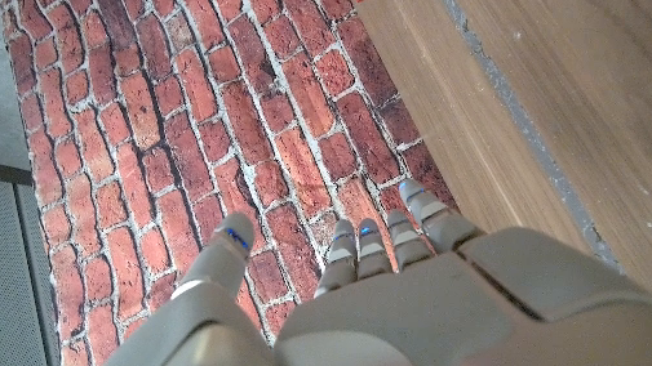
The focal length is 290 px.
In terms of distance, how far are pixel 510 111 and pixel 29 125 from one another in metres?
0.98

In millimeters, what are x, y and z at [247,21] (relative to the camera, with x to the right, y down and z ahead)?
(-175, -328, 668)

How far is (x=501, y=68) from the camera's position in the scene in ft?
0.84

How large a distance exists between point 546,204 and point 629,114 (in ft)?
0.39

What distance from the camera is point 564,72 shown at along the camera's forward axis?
7.82 inches

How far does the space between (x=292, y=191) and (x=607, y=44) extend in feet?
1.50

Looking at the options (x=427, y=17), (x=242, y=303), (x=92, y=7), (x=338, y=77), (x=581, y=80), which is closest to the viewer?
(x=581, y=80)

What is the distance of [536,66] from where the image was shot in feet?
0.72

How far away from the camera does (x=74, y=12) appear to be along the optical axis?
29.65 inches

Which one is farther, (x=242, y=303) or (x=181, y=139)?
(x=181, y=139)

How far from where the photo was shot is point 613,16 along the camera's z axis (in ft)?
0.52

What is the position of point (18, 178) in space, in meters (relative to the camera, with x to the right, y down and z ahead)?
(-1.233, -0.013, 1.177)

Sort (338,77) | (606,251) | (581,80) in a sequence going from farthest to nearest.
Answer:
(338,77), (606,251), (581,80)

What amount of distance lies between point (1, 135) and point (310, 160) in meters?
1.31

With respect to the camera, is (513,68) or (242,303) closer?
(513,68)

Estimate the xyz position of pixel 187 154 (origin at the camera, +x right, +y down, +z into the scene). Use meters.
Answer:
(-0.287, -0.054, 0.609)

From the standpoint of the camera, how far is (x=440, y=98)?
394 mm

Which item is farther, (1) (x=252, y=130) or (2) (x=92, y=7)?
(2) (x=92, y=7)

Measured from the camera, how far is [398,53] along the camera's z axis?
0.48 m

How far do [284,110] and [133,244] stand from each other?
399mm

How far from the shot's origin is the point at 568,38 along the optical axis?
0.19 metres

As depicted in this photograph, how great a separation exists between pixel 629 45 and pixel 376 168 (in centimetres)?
39.2

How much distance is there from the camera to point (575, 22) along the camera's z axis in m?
0.18
